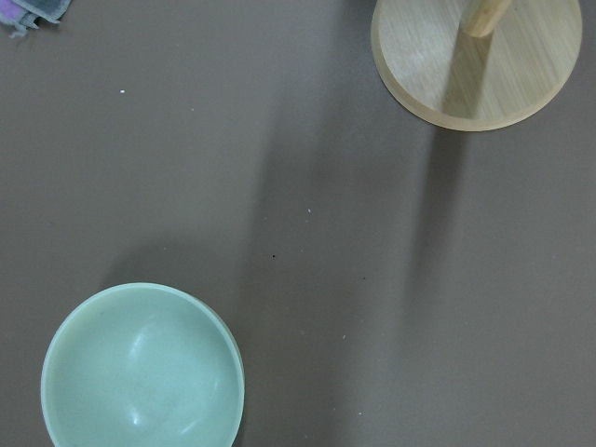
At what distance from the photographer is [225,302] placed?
33.0 cm

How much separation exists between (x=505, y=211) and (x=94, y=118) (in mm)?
329

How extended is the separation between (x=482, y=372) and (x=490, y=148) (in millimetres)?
162

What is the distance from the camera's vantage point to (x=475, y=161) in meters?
0.318

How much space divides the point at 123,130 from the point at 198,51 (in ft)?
0.291

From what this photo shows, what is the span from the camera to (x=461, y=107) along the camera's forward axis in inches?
12.32

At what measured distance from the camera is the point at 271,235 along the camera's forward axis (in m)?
0.329

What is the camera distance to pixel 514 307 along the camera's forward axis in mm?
306

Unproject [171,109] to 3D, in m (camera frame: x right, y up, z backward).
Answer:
(-0.102, 0.091, -0.346)

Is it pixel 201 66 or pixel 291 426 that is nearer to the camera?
pixel 291 426

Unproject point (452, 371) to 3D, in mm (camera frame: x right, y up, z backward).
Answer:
(109, -106, -307)

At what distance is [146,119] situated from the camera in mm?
348

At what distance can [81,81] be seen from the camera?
1.171 feet

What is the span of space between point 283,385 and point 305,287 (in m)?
0.074

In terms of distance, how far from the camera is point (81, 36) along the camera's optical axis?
36.1 cm

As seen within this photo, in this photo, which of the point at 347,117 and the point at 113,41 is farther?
the point at 113,41

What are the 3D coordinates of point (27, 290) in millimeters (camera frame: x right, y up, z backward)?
(-219, -55, -347)

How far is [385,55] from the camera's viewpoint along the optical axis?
0.322 meters

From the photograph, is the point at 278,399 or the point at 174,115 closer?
the point at 278,399

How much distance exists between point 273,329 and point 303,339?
2.4cm

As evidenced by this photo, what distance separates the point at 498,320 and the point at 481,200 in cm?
8.7
